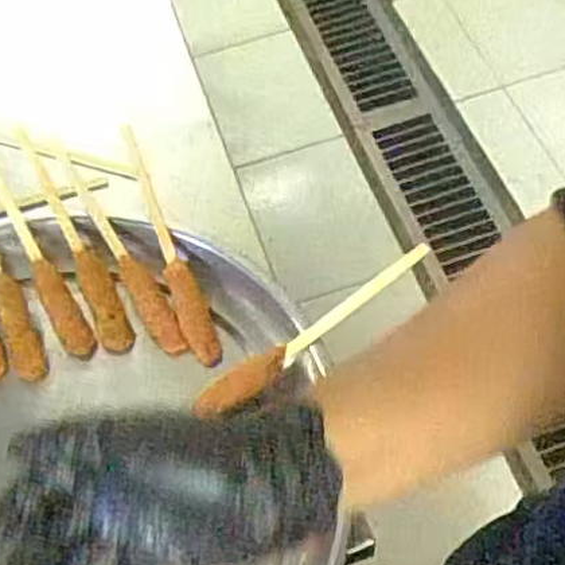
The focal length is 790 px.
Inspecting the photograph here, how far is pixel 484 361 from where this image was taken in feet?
1.200

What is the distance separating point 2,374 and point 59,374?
0.141 feet

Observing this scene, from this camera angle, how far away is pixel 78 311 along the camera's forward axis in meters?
0.624

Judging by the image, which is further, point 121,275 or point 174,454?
point 121,275

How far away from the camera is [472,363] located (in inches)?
14.41

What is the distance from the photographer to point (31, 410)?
0.610 metres

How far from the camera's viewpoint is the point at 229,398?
21.65 inches

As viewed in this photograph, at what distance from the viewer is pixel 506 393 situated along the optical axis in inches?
14.39

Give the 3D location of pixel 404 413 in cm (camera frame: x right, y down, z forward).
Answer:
(5.7, 6.1, 36.4)

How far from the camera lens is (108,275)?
63.1 cm

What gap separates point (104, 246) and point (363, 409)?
0.342 meters

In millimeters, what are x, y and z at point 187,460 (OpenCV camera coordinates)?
(-40, 76, 334)

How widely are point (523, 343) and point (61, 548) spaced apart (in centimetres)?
23.8

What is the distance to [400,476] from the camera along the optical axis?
1.198 ft

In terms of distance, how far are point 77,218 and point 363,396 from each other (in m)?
0.371

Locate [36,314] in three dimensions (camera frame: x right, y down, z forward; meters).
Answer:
(-0.192, 0.025, 0.617)

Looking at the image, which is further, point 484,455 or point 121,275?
point 121,275

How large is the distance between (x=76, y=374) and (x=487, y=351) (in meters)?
0.359

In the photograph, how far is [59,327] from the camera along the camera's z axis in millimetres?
618

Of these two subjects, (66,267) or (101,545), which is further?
(66,267)

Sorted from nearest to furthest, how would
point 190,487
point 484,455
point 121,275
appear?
point 190,487
point 484,455
point 121,275

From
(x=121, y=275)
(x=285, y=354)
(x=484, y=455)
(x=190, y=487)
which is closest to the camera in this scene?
(x=190, y=487)

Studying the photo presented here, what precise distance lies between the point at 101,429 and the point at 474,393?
0.557 feet
